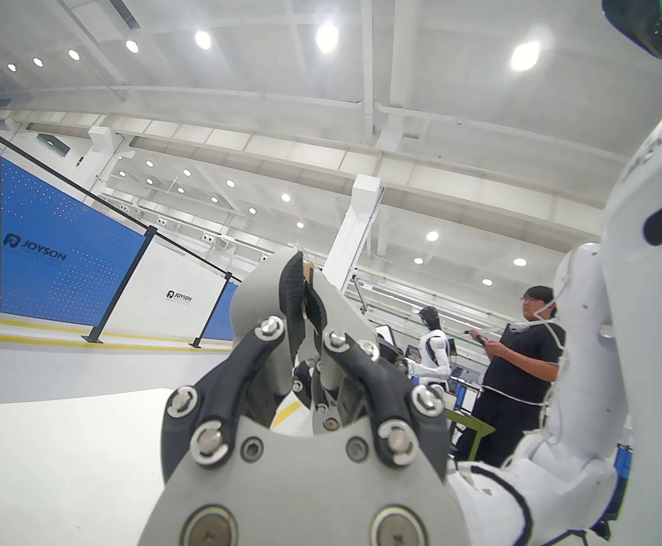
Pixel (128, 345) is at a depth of 7.6 ft.
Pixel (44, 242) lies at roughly 5.2 ft from the camera.
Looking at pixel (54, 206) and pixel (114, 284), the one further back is pixel (114, 284).
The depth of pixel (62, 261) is 5.6 ft.
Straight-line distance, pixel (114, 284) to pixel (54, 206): 2.6 ft.
